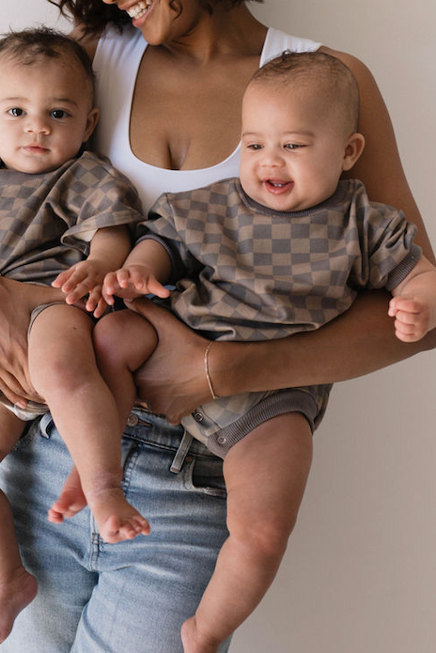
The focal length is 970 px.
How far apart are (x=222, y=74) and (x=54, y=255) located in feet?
1.44

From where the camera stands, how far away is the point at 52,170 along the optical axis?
5.05ft

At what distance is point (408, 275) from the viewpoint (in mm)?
1427

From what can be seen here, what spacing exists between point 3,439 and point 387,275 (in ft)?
2.14

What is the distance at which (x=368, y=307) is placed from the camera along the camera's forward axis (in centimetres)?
147

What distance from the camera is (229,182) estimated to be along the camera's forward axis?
1.48m

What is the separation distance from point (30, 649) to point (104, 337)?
1.92 ft

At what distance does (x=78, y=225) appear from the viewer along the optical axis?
1.48m

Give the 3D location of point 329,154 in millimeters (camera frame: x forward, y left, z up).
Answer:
(1418, -164, 254)

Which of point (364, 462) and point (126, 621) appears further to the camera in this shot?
point (364, 462)

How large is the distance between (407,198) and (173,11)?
50 cm

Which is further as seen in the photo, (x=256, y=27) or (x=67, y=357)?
(x=256, y=27)

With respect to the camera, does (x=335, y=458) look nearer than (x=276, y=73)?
No

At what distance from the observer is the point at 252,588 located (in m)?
1.38

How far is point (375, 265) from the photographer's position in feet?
4.73

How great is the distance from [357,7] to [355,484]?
936 mm

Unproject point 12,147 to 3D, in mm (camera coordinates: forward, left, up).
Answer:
(1523, 330, 286)

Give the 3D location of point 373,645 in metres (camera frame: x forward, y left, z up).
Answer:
(1.99, -0.30, -0.62)

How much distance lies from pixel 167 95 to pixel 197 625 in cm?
86

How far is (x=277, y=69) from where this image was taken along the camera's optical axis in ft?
4.71

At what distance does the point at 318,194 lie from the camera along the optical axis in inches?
56.0
